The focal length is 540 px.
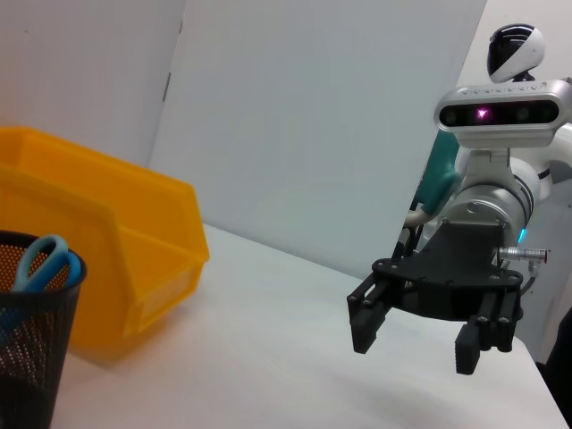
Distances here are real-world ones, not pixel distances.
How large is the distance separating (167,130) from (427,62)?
393 mm

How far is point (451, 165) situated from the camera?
1.686 m

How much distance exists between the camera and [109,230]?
385 millimetres

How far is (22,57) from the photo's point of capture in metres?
0.513

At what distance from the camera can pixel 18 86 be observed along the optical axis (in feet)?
1.705

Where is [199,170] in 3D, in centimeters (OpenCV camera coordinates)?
(-12.3, -7.2, 83.8)

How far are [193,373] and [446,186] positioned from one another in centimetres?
129.6

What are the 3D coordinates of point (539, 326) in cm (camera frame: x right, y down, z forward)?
(89.1, 37.9, 188.9)

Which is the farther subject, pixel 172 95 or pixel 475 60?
pixel 475 60

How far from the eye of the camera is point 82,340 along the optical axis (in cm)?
41.7

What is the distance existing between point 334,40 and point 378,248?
30.2 cm

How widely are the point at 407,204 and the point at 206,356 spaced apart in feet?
1.409

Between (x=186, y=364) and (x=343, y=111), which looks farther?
(x=343, y=111)

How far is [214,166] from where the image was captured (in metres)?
0.833

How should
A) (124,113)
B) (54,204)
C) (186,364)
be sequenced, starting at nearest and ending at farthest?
(54,204) < (186,364) < (124,113)

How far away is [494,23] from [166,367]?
2.240m

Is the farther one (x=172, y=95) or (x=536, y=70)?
(x=536, y=70)

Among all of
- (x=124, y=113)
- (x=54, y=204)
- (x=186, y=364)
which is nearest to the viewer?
(x=54, y=204)

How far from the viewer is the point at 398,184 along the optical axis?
2.564ft

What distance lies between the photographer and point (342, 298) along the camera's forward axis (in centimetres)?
69.3

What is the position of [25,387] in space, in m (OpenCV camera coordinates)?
(-0.134, 0.090, 0.289)

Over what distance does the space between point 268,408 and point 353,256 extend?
423mm

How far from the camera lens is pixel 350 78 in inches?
30.25
